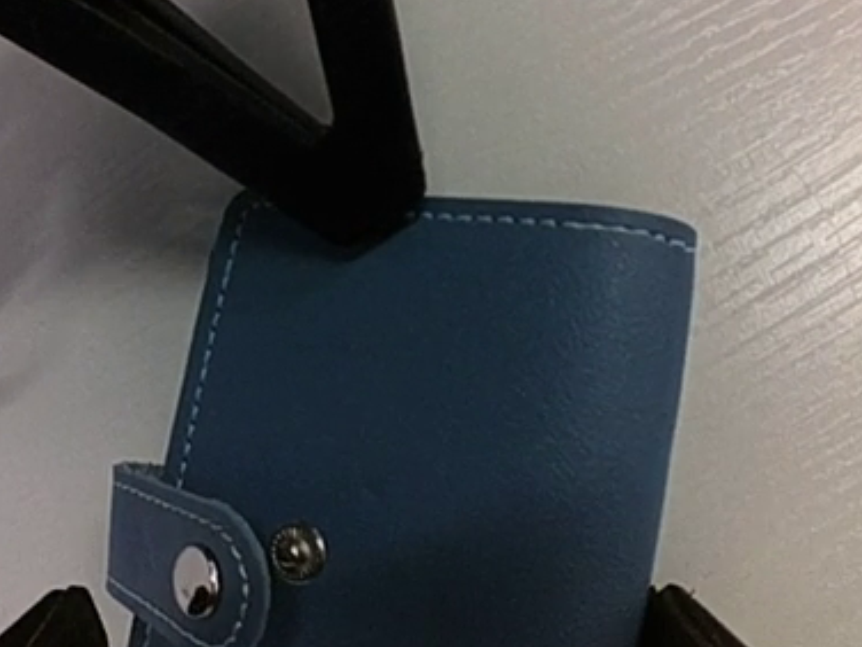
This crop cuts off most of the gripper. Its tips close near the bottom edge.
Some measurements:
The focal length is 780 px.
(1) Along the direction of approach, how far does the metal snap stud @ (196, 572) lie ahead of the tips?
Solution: roughly 0.007 meters
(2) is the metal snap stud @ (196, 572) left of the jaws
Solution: yep
